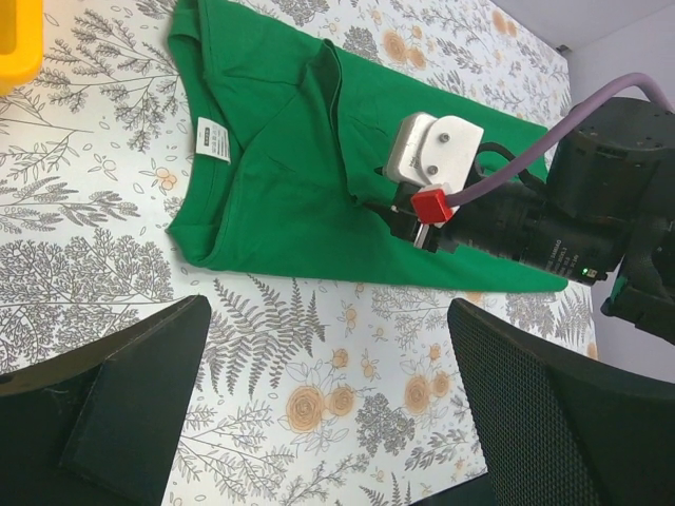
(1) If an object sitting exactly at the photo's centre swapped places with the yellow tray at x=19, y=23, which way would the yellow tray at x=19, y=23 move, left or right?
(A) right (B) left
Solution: A
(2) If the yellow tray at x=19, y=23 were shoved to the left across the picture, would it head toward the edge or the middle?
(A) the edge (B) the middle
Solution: A
